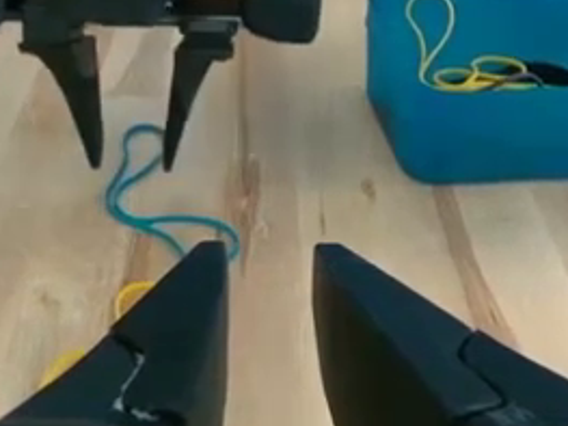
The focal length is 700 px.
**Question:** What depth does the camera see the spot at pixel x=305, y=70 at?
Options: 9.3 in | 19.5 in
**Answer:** 19.5 in

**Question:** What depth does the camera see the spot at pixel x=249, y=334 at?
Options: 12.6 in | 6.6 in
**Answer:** 12.6 in

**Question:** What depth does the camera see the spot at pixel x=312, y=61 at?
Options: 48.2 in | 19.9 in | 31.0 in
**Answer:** 19.9 in

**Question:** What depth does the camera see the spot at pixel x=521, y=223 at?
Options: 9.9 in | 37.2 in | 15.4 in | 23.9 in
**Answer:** 15.4 in

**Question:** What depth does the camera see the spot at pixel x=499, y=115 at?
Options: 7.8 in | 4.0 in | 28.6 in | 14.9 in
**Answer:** 14.9 in

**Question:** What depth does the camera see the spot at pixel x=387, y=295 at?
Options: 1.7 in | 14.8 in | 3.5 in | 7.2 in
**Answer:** 3.5 in

